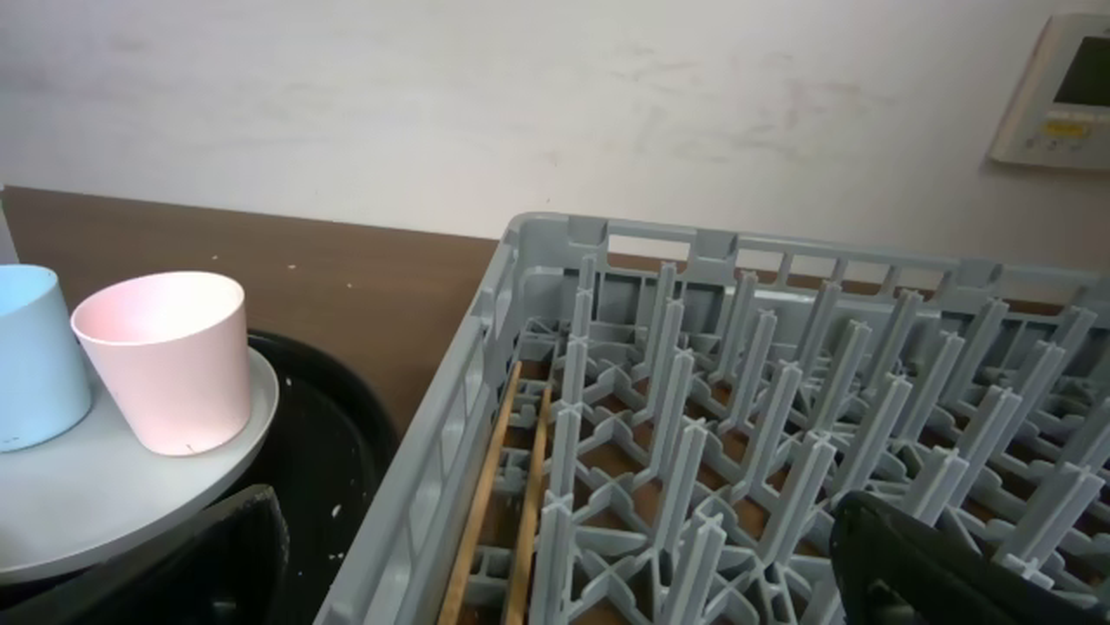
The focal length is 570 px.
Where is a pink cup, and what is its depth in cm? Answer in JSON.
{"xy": [160, 374], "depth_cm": 27.4}
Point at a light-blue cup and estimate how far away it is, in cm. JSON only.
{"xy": [44, 381], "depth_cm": 30.5}
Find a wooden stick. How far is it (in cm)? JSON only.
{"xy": [460, 573], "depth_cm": 24.8}
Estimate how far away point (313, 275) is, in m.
0.53
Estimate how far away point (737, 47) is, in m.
0.51
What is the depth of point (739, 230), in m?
0.59
